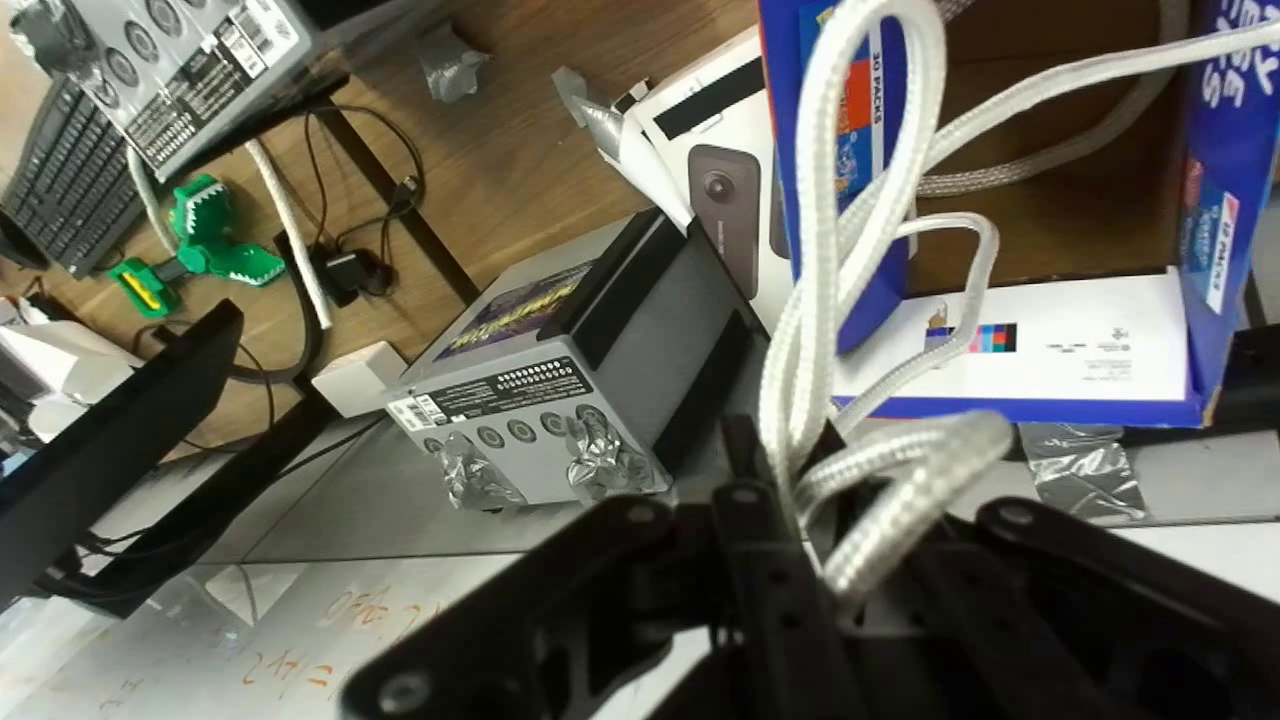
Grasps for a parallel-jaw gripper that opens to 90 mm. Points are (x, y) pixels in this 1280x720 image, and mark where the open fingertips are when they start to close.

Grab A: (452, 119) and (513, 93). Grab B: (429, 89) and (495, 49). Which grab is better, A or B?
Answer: B

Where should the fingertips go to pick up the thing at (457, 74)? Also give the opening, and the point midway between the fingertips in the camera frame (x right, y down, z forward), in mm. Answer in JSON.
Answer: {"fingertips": [[454, 111], [456, 21]], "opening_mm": 82, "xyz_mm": [-159, -251, 623]}

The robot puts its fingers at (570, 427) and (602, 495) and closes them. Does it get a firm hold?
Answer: Yes

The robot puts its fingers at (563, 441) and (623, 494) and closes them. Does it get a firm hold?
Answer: Yes

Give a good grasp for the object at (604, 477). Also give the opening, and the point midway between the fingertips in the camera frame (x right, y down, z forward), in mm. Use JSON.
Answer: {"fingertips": [[589, 434], [606, 490]], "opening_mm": 58, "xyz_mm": [-32, 72, 528]}

